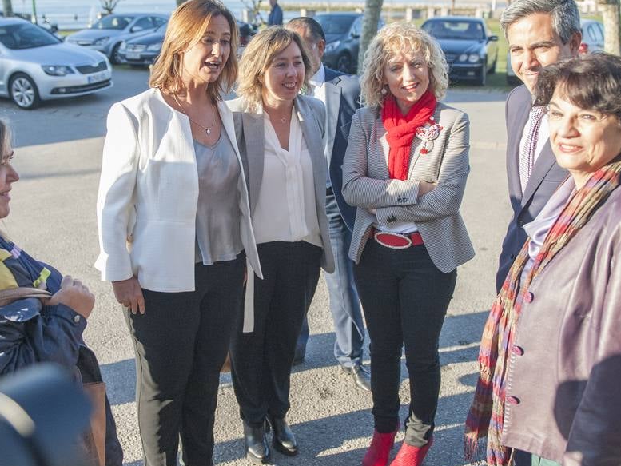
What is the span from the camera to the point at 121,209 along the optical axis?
2.70m

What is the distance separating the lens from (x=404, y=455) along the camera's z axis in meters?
3.30

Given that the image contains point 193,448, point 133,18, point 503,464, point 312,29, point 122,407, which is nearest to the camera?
point 503,464

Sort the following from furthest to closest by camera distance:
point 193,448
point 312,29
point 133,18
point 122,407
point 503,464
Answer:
point 133,18 → point 312,29 → point 122,407 → point 193,448 → point 503,464

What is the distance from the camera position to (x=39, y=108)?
503 inches

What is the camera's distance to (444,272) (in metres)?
3.11

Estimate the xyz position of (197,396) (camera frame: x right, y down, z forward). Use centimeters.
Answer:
(-49, 70, 298)

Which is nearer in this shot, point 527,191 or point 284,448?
point 527,191

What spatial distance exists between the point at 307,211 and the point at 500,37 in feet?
75.8

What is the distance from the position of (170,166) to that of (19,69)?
11374 mm

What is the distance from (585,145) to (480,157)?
24.0ft

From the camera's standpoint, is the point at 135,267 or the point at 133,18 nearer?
the point at 135,267

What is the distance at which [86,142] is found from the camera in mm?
9880

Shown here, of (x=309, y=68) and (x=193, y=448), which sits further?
(x=309, y=68)

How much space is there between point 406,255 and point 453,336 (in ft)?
5.57

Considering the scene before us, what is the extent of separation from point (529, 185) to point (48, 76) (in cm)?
1167

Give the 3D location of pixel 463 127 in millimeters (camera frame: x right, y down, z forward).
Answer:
(674, -470, 3182)

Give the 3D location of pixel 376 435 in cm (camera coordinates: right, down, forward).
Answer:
(30, 94, 337)

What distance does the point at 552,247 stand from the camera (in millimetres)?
2122

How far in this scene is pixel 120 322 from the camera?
15.2ft

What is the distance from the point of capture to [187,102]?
2.91 m

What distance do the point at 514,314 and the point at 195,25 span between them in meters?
1.63

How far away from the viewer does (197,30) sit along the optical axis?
9.17 ft
